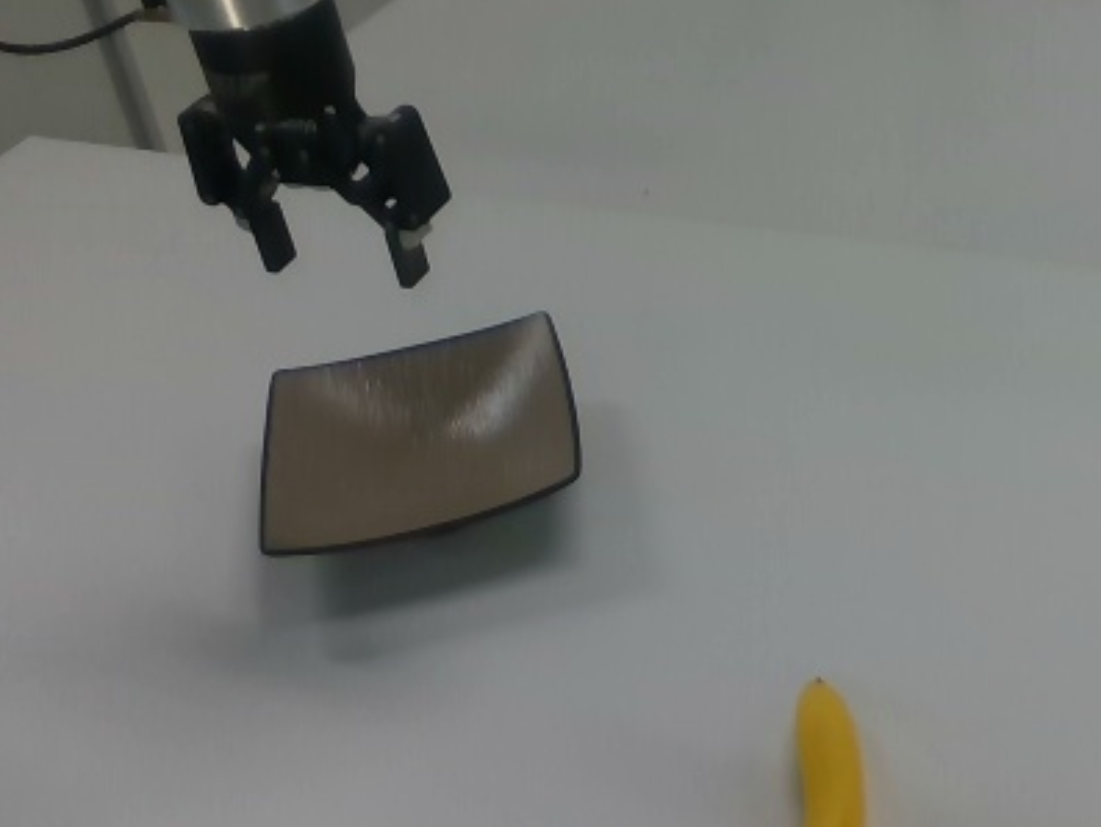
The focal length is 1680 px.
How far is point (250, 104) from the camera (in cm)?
86.2
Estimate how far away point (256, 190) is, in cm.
92.7
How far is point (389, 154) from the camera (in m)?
0.878
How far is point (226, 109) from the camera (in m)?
0.872
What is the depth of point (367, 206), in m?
0.907
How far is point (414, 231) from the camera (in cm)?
92.5
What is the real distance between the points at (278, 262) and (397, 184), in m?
0.126
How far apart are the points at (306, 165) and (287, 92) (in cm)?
5.0
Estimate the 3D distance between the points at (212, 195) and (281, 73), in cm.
12.8
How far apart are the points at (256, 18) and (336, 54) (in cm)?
5.5
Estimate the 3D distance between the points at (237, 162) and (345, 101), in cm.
11.0
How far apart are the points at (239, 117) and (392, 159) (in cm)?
8.0
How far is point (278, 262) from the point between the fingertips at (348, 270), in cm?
4.5
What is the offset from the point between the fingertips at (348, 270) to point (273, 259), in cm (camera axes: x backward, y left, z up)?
-0.7, 4.5, 0.7
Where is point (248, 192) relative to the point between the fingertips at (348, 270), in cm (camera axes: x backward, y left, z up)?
3.0, 4.9, 4.2
